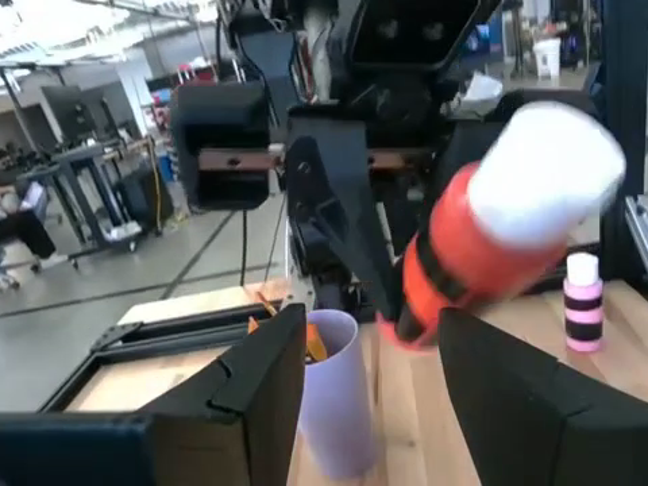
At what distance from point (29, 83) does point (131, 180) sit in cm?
170.0

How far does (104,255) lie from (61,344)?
5.447 ft

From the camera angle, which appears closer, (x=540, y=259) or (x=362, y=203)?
(x=540, y=259)

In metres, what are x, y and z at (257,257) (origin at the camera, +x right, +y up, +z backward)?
(-0.491, -0.105, -3.238)

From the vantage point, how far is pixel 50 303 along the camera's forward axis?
346.2cm

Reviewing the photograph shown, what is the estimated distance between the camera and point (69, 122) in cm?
386.3

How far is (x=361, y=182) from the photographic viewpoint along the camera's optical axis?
16.6 cm

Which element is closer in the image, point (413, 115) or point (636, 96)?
point (413, 115)

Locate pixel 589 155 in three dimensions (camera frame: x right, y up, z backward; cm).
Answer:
(5.2, 1.7, -8.4)

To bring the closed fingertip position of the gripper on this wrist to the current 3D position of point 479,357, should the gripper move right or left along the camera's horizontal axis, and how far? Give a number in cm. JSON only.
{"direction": "right", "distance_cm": 1.7}

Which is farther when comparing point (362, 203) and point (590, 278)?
point (590, 278)

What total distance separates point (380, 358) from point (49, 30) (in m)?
5.635

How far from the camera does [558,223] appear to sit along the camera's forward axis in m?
0.087

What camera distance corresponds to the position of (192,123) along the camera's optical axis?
0.163m

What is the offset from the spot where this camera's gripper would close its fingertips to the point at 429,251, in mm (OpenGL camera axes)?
(16, 18, -8)

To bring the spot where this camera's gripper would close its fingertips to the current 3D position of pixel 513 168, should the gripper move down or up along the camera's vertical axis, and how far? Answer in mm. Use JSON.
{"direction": "up", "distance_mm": 36}

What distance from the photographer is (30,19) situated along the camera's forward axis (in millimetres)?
4602

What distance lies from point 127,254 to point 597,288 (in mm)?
4283

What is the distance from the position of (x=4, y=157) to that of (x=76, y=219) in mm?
955

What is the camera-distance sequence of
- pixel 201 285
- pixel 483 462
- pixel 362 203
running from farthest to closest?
pixel 201 285, pixel 362 203, pixel 483 462

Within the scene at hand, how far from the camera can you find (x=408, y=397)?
1.440 feet

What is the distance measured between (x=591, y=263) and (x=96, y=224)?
172.57 inches

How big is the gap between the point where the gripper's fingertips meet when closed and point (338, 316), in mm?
257

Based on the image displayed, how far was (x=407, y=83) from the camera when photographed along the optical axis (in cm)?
18.5

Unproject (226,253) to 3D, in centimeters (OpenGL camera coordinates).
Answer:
(-79.0, -8.3, -355.6)

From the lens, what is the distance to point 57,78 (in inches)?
188.61

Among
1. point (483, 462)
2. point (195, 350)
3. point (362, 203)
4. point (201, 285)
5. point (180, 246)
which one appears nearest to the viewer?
point (483, 462)
